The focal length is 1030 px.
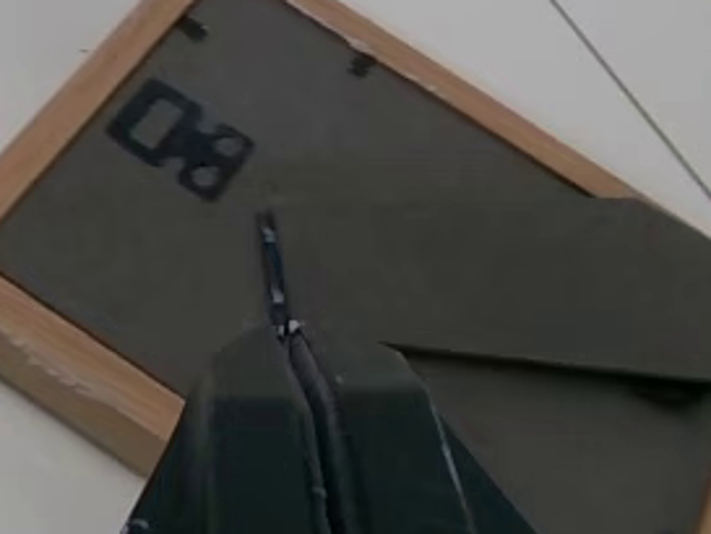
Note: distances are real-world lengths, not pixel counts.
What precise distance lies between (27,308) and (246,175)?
0.06 m

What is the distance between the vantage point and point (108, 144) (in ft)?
0.69

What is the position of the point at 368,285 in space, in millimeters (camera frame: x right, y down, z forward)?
(2, 4, 199)

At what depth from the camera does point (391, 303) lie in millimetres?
199

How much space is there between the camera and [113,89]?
8.59 inches

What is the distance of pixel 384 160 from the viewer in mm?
236

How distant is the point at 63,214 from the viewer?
0.20m

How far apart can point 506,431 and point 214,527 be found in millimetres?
141

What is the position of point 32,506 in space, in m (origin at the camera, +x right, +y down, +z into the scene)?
(-0.063, 0.047, 0.193)

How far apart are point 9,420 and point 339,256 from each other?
7.4 cm

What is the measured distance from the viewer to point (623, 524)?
8.36 inches

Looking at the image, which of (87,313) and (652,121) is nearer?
(87,313)

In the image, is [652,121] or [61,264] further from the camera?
[652,121]

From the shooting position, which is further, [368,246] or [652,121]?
[652,121]

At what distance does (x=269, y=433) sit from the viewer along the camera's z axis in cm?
7.2

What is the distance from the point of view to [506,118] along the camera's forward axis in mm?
253

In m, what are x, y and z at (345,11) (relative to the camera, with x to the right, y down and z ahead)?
(-0.003, -0.062, 0.254)

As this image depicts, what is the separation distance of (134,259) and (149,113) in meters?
0.04

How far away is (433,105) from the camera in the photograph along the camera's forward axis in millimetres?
250

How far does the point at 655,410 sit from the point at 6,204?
0.14 meters

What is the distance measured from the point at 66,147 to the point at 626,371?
127 millimetres
